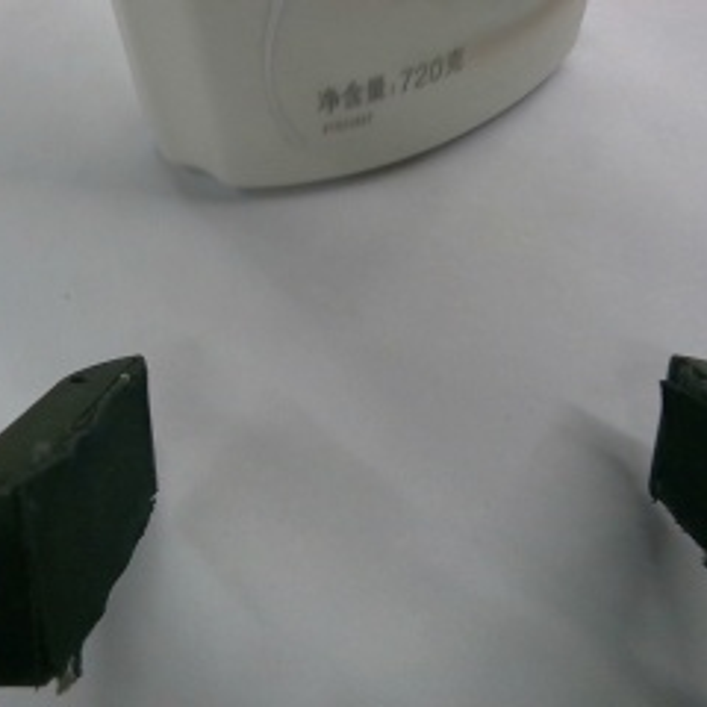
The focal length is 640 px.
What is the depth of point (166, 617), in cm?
10.1
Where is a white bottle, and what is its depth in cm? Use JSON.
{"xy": [301, 89], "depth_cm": 11.5}
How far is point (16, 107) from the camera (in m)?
0.15
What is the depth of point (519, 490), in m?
0.11
